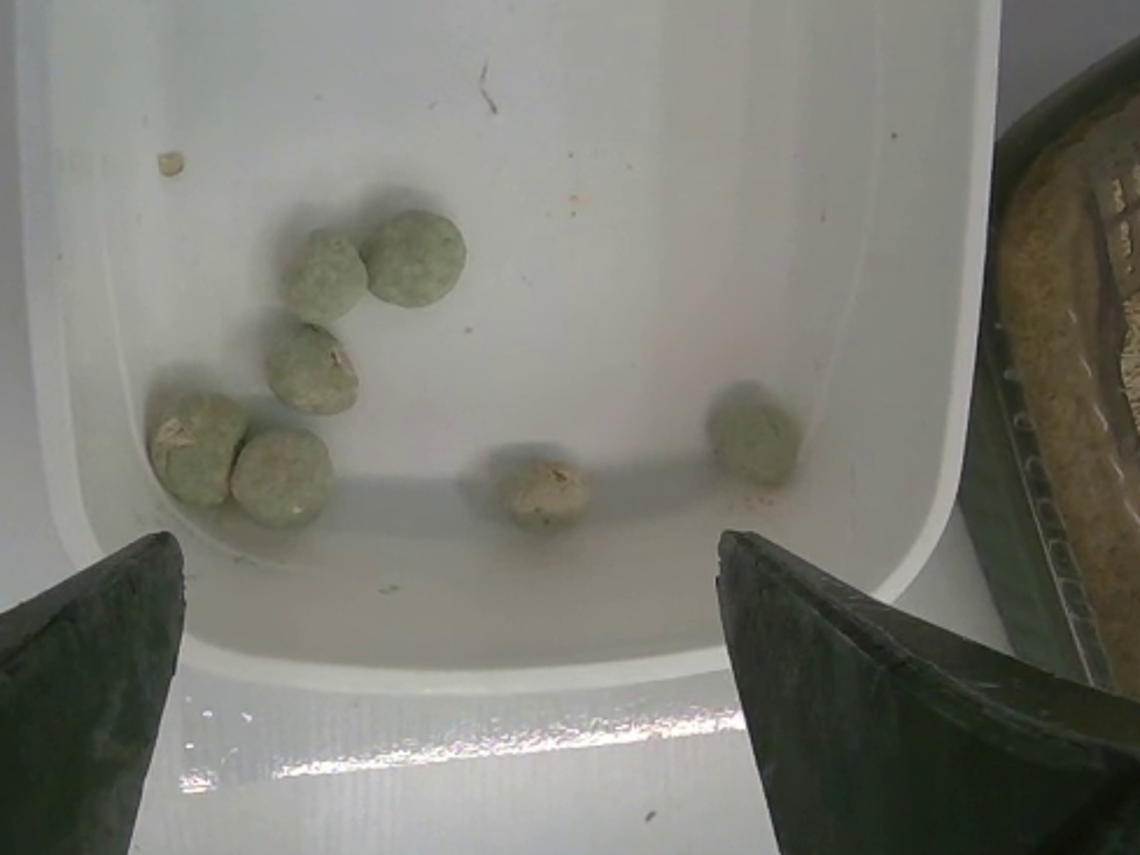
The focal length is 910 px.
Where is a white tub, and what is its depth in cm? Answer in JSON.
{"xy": [695, 108], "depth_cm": 33.7}
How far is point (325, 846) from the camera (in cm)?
33.2
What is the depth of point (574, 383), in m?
0.336
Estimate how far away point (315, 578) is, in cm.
30.4
